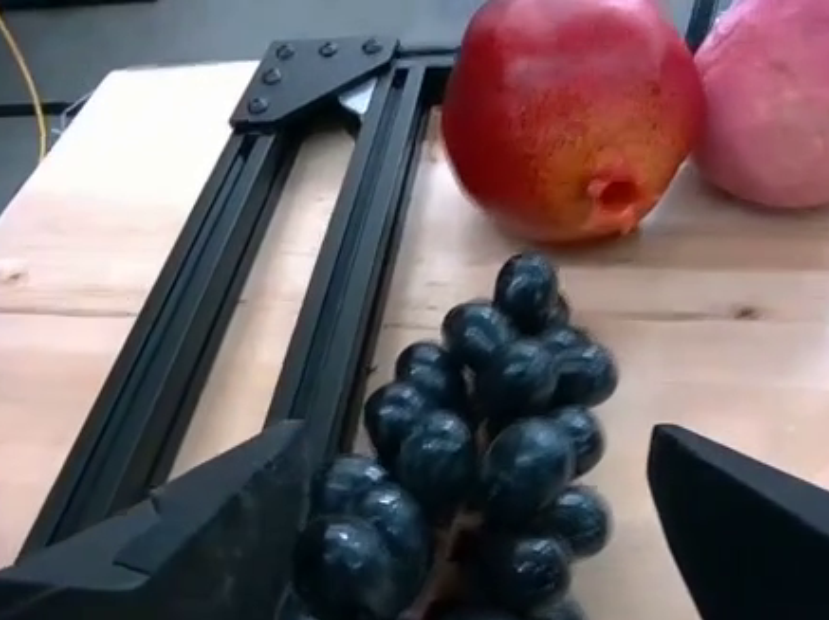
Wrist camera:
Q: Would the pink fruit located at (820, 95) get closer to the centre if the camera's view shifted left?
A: No.
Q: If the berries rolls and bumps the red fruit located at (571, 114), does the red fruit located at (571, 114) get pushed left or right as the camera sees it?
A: Right.
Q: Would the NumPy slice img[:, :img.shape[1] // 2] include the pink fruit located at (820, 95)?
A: No.
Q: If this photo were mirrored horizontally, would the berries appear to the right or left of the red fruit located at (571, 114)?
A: Right.
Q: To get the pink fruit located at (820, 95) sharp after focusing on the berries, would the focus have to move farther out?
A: Yes.
